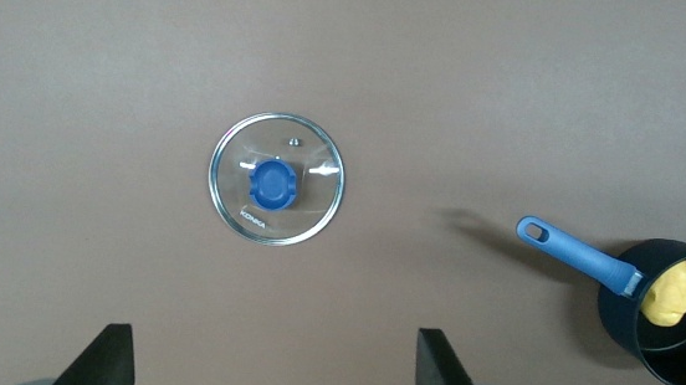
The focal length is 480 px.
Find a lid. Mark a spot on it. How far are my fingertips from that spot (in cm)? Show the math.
Where the fingertips would meet: pixel (275, 356), depth ≈ 16.4 cm
Lid: pixel (276, 179), depth ≈ 56.9 cm
Forward = object depth − fingertip depth = 56.9 − 16.4 = 40.5 cm
Right of the fingertips ≈ -2.4 cm
Down from the fingertips ≈ -5.6 cm
Total distance = √(forward² + right² + down²) = √(40.5² + (-2.4)² + (-5.6)²) = 41.0 cm
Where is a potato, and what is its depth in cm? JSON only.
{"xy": [667, 294], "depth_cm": 56.4}
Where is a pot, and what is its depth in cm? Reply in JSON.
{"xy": [631, 323], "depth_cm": 55.3}
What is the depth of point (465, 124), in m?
0.615
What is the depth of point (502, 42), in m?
0.604
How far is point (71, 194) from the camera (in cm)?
63.4
